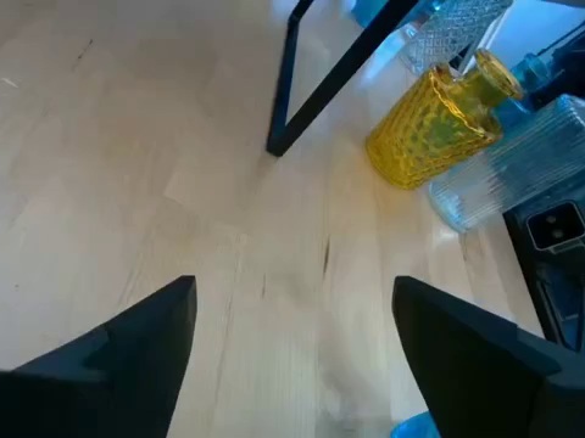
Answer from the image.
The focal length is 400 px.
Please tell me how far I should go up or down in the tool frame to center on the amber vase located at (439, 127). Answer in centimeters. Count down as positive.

-2.6

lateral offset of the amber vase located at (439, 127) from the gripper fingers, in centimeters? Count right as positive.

+11.5

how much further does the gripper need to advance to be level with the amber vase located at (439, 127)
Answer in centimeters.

18.2

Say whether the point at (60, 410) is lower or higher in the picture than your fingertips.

lower

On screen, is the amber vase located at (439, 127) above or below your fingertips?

above

